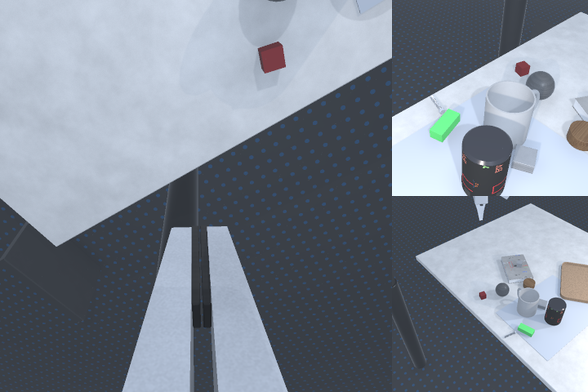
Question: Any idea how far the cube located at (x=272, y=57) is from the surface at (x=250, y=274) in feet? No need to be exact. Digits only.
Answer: 5

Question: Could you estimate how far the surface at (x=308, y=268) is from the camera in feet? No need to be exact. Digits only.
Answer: 6

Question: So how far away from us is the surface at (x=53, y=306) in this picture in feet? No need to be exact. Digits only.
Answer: 6

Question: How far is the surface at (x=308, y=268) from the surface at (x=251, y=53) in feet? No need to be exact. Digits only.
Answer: 5

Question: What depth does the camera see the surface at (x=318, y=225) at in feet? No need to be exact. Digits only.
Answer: 5

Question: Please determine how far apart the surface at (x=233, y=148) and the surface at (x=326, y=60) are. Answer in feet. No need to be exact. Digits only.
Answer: 3

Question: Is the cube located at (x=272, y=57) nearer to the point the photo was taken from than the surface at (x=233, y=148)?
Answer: Yes

